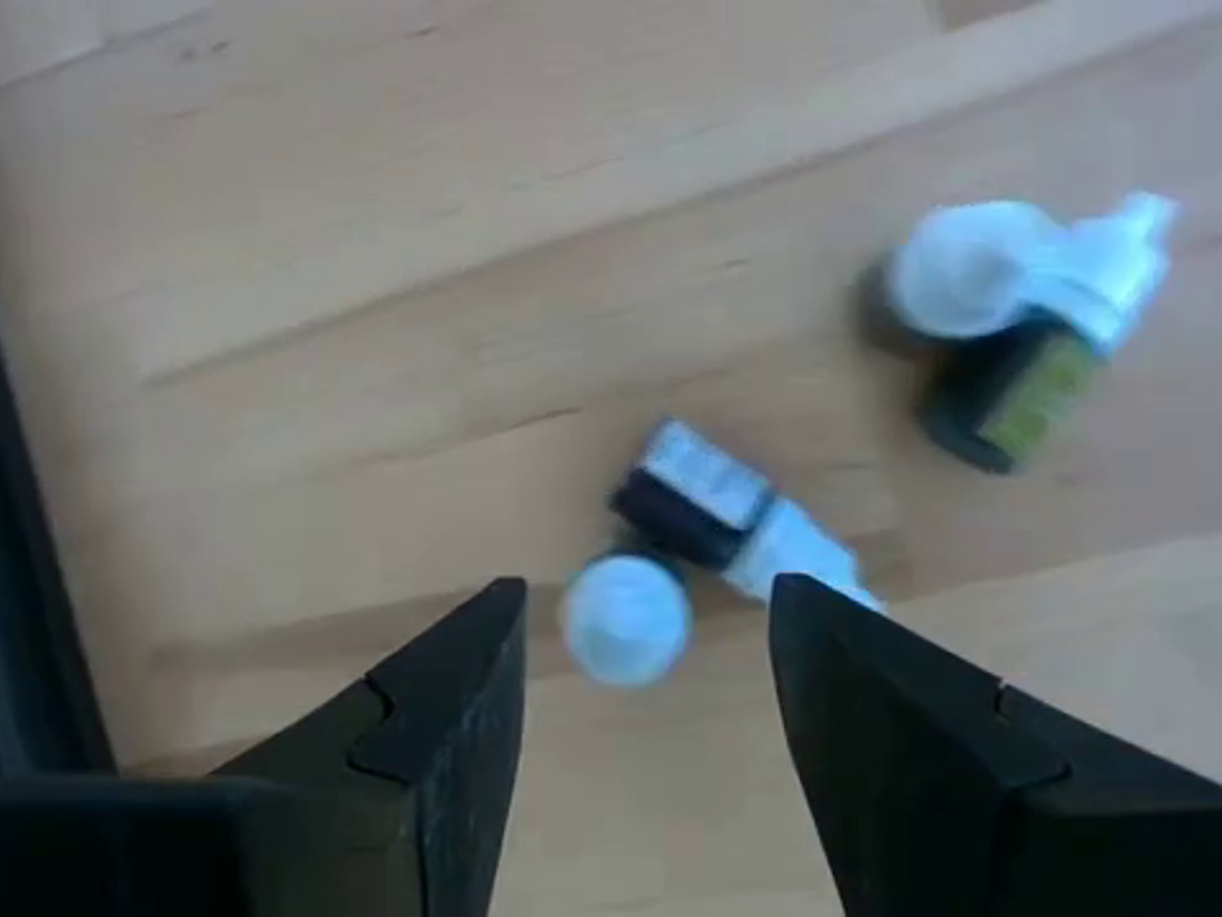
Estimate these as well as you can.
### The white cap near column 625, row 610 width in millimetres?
19

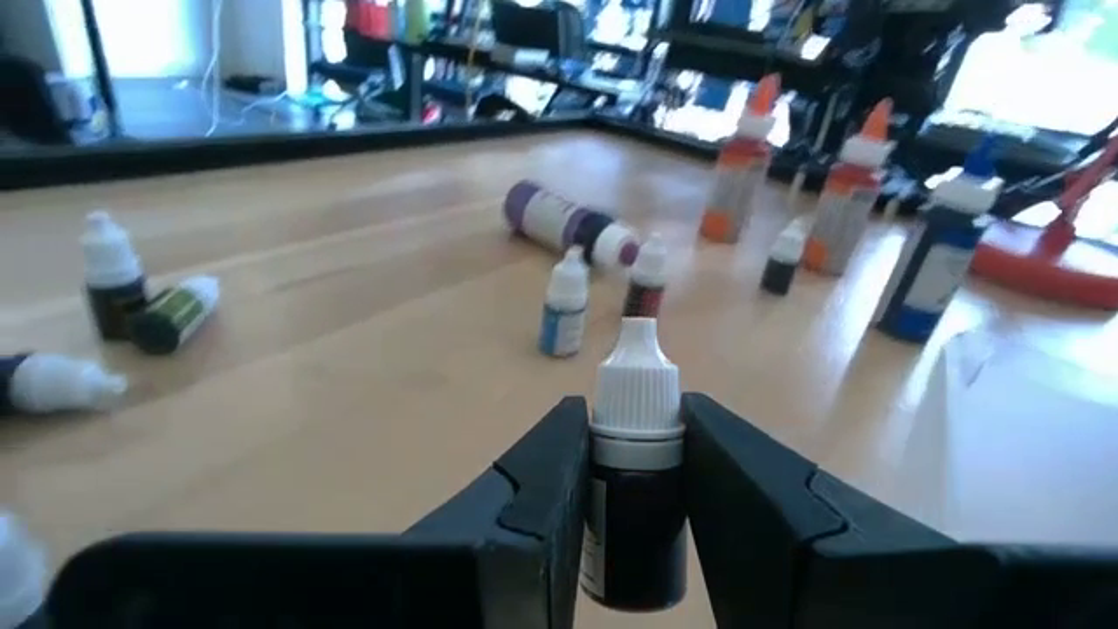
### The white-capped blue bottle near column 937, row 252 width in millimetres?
32

